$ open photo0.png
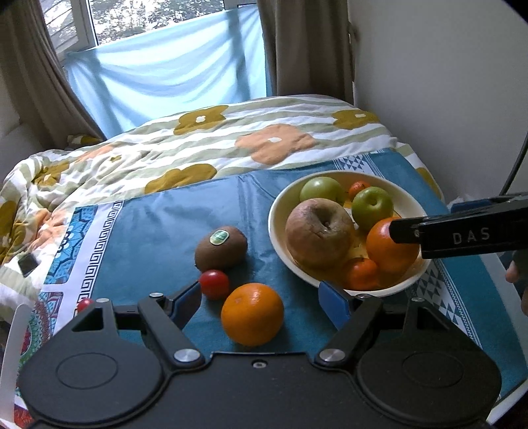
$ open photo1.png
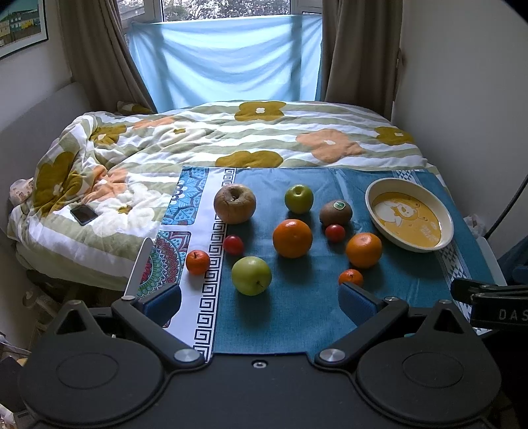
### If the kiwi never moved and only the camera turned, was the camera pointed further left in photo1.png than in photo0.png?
Yes

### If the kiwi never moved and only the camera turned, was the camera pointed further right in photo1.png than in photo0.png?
No

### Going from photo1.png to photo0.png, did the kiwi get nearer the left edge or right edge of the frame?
Left edge

